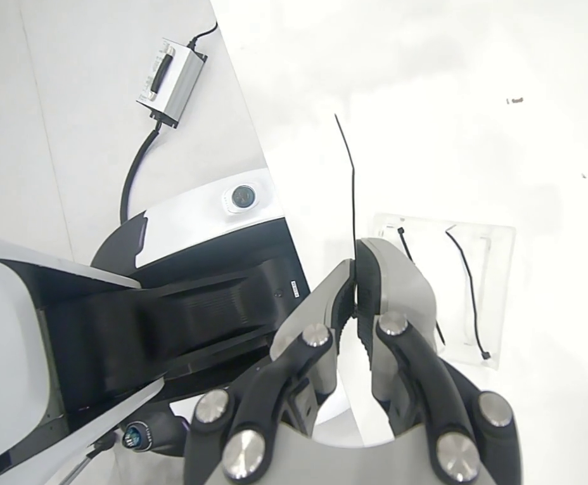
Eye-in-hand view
Relative to the spot at (264, 322), how far back does the spot at (144, 100) sit?
48.8 centimetres
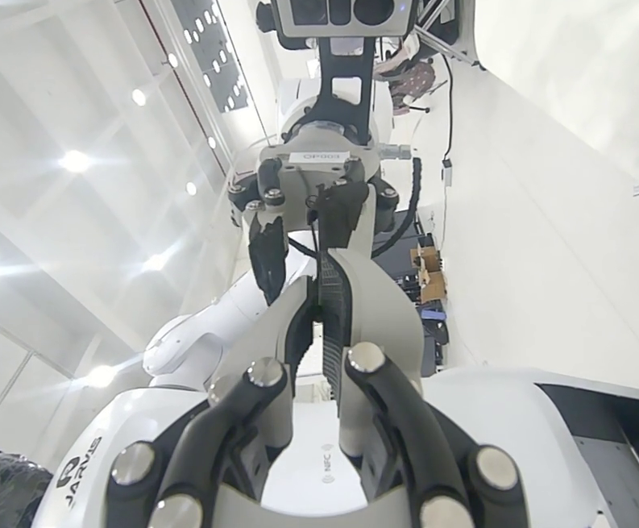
Relative to the spot at (540, 346), how far back does the spot at (2, 379) sit?
211.5 centimetres
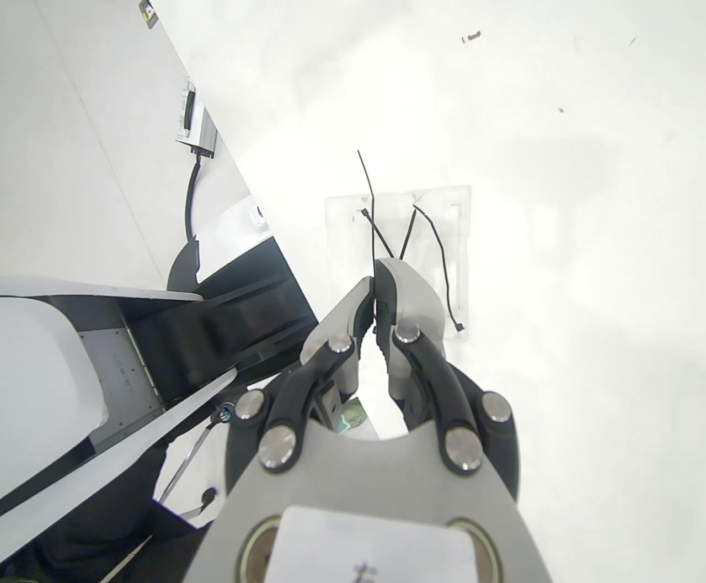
Relative to the spot at (464, 422), how far back does the spot at (374, 305) sit?
5.8 centimetres
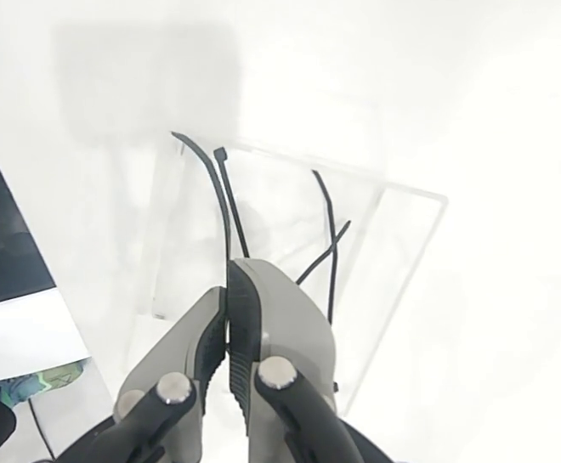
Relative to the spot at (150, 423), how far back does the spot at (371, 132) sit?
9.4 centimetres
